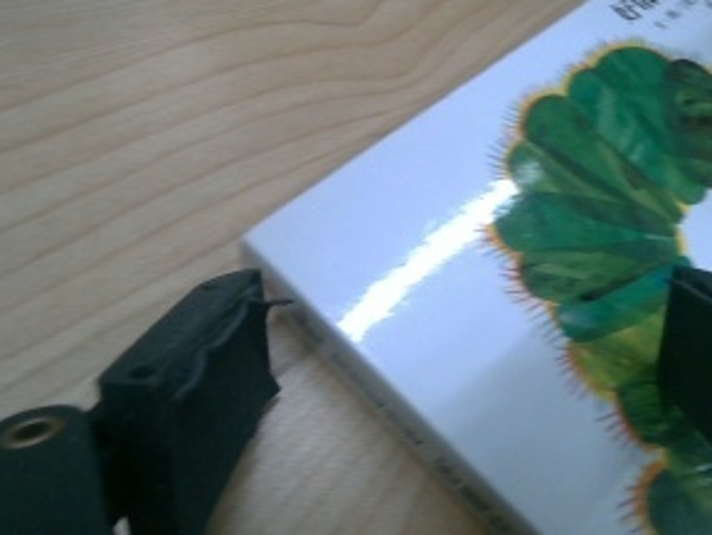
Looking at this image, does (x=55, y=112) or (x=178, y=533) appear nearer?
(x=178, y=533)

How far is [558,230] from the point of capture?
0.331 feet

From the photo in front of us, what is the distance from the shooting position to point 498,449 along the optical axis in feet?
0.272

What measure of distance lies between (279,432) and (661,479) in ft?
0.217

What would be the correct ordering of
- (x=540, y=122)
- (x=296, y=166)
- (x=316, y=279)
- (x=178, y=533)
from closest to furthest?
1. (x=178, y=533)
2. (x=316, y=279)
3. (x=540, y=122)
4. (x=296, y=166)

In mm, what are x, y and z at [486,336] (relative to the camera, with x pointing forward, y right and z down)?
(89, 22, 12)

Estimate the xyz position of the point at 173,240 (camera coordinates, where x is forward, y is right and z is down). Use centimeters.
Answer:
(12.0, -3.9, -0.6)

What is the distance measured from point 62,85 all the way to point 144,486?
4.34 inches

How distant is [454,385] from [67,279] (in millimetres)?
78

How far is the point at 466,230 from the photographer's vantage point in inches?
3.85

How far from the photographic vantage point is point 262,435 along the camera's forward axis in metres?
0.101

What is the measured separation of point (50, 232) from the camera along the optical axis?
0.379ft

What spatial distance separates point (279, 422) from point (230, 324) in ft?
0.110

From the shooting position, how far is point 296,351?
0.110m

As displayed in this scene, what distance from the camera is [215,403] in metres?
0.072

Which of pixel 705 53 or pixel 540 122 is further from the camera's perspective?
pixel 705 53

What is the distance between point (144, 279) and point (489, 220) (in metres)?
0.071

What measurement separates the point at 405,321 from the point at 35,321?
6.9 cm

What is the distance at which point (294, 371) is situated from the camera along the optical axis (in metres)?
0.108

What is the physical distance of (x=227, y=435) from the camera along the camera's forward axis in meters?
0.076

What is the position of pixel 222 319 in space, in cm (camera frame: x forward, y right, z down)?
(7.7, -1.8, 0.7)

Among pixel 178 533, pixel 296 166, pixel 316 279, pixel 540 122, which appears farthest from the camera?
pixel 296 166

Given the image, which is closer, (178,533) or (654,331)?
(178,533)
